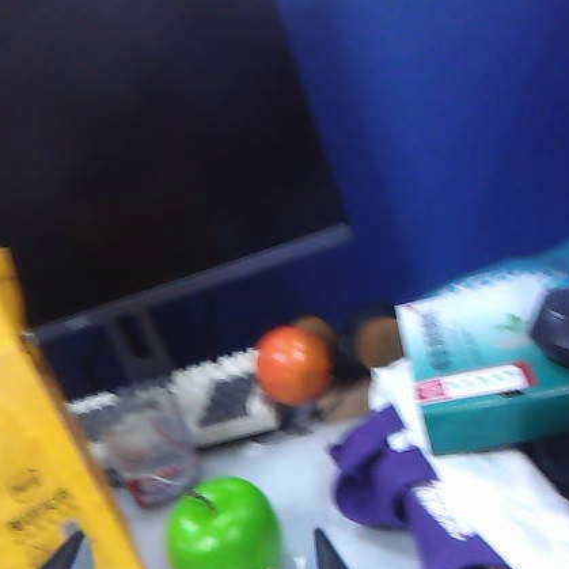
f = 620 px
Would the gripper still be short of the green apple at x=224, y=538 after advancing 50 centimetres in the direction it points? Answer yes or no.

no

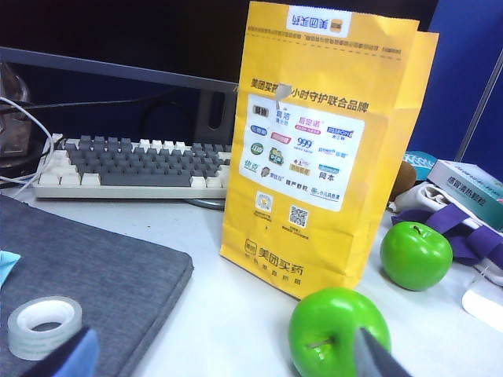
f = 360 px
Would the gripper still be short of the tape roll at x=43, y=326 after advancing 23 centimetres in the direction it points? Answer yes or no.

no

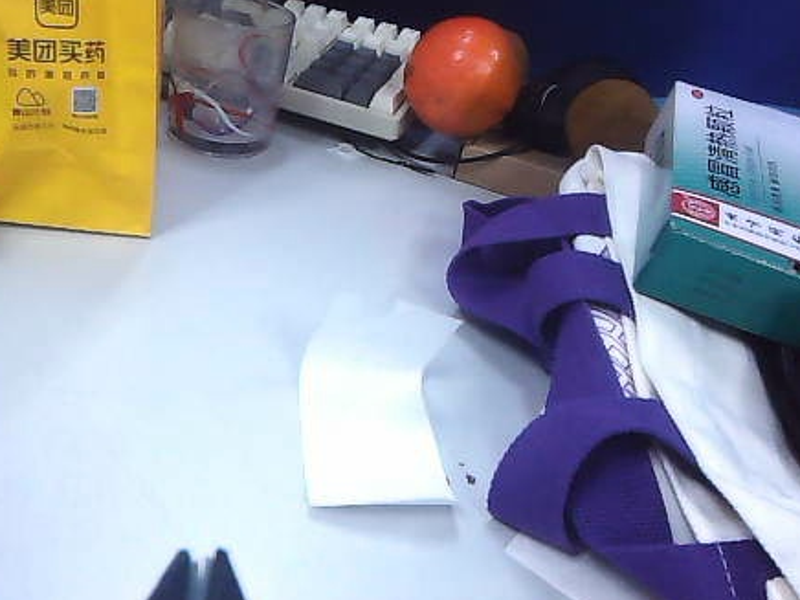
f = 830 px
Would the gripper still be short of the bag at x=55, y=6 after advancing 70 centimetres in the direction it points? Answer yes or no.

no

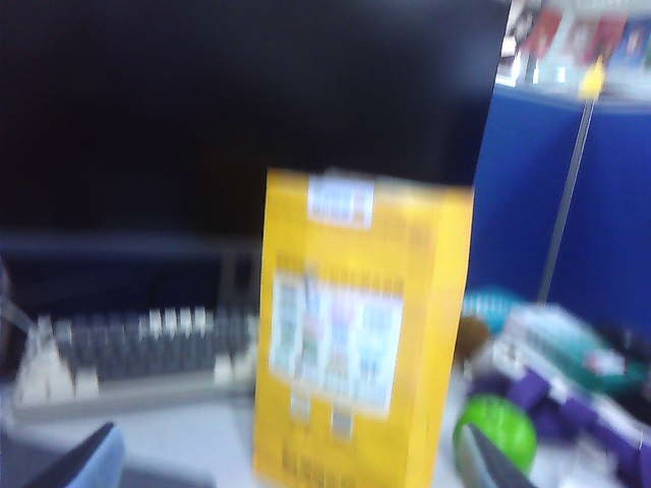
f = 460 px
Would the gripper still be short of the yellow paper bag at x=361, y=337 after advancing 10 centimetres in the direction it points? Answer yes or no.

yes

